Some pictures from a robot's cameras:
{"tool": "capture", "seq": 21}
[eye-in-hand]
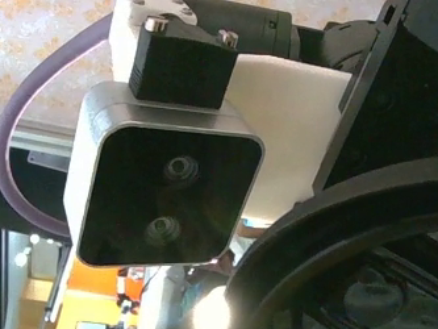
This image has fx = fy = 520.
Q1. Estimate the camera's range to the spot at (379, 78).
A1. approx. 12.2 cm

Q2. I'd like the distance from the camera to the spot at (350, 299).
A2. approx. 9.2 cm

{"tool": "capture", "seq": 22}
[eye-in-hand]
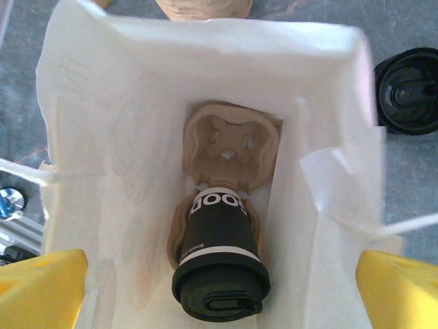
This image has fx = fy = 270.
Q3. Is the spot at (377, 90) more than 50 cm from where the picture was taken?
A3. nope

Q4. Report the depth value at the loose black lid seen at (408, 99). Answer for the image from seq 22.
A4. approx. 29.5 cm

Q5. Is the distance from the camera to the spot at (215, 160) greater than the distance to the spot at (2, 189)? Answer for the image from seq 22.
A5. nope

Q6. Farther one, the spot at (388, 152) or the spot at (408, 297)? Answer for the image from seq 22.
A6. the spot at (388, 152)

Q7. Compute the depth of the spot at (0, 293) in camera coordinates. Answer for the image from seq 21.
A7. approx. 454.1 cm

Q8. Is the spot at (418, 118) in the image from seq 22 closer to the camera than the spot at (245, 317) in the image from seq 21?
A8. nope

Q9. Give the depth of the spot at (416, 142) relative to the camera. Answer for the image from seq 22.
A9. approx. 32.1 cm

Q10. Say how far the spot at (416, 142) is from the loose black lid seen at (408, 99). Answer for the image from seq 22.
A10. approx. 5.9 cm

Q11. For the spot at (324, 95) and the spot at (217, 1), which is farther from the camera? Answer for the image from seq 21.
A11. the spot at (217, 1)

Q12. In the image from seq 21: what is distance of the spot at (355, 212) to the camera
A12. approx. 7.4 cm

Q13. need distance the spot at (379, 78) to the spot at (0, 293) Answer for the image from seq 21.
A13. approx. 495.6 cm

